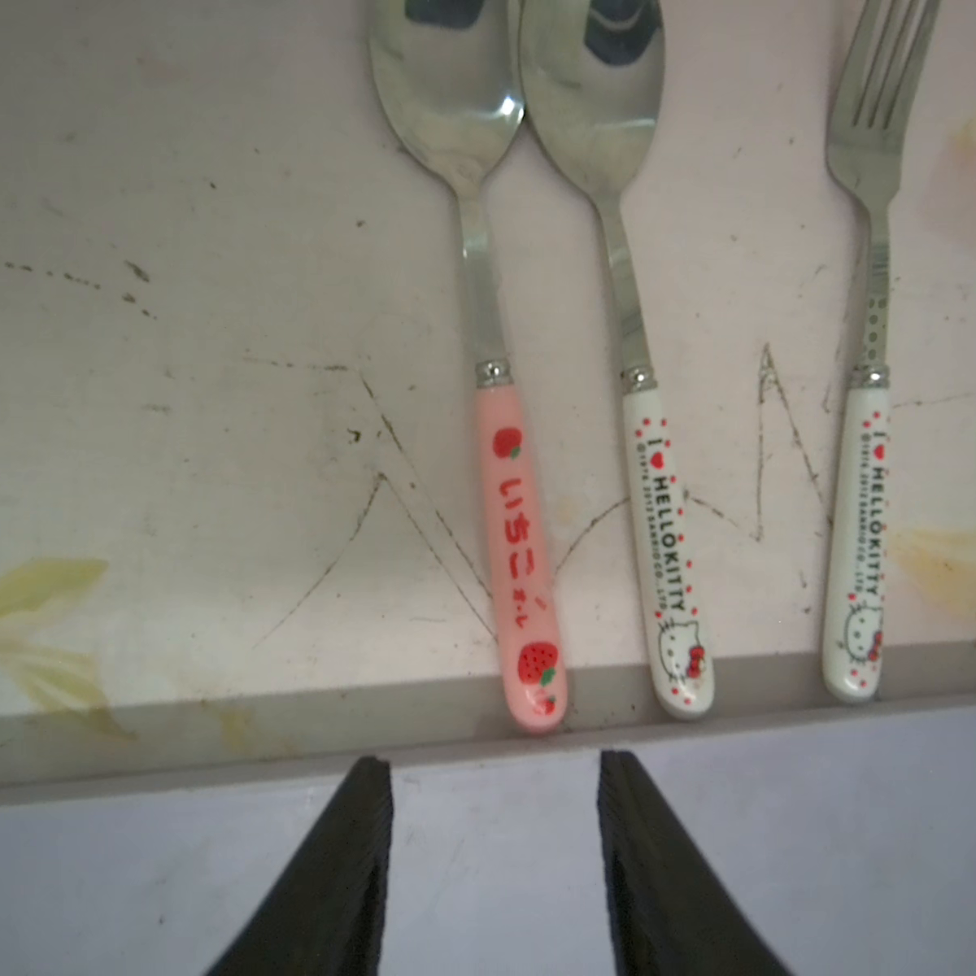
From the camera's view, does putting your hand on the left side of the Hello Kitty fork at (864, 523) and pushing move the Hello Kitty fork at (864, 523) toward the Hello Kitty spoon at (657, 540)? No
If a tracker's offset is estimated x minus true x (rightward positive), and it put the estimate on the Hello Kitty fork at (864, 523) when the truth was the strawberry spoon at (513, 540), is the offset positive or negative? Positive
If the Hello Kitty spoon at (657, 540) were slid straight up to the top edge of the photo, would it still be in the right half? Yes
